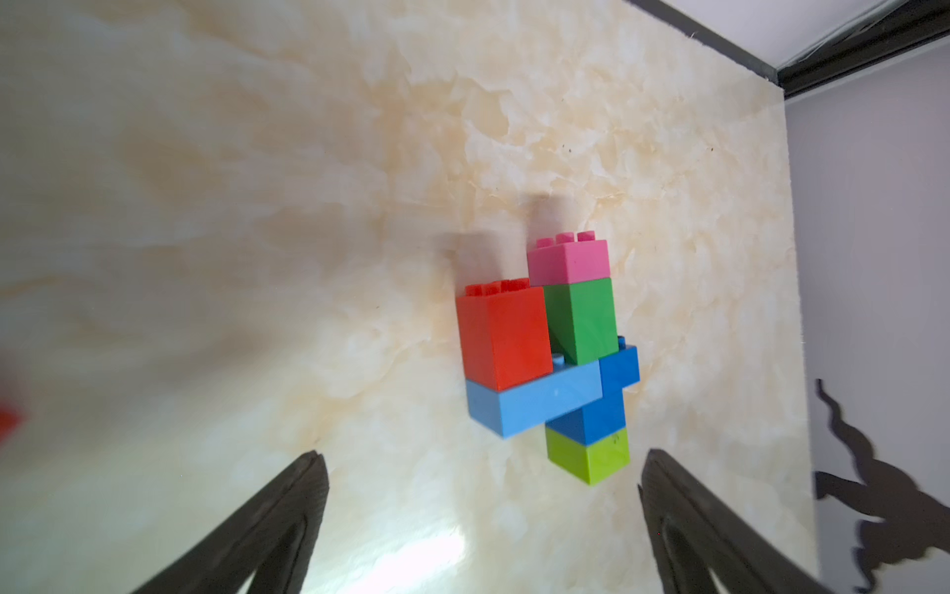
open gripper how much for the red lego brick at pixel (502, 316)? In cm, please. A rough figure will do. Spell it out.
Four centimetres.
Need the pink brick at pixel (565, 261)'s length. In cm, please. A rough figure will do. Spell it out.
Four centimetres.
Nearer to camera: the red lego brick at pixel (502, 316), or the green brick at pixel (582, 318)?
The red lego brick.
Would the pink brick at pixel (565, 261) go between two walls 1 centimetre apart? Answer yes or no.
No.
